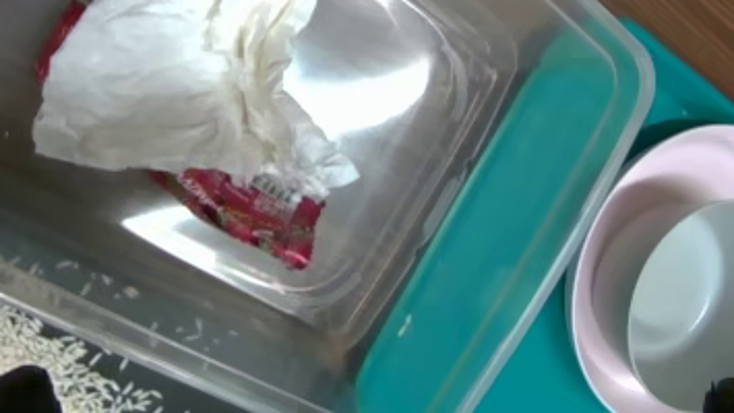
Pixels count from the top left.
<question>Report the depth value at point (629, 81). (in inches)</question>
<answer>The camera sees point (629, 81) at a depth of 10.0in.</answer>
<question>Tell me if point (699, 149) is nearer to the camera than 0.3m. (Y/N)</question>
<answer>N</answer>
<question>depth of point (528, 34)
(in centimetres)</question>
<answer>Relative to the camera, point (528, 34) sits at a depth of 32.4cm.</answer>
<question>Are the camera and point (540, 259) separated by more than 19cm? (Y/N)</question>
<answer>Y</answer>
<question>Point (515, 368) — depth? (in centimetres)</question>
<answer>Measured from the camera, point (515, 368) is 38.7cm away.</answer>
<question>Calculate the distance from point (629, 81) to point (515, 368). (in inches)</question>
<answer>The segment joining point (629, 81) and point (515, 368) has a length of 7.7in.</answer>
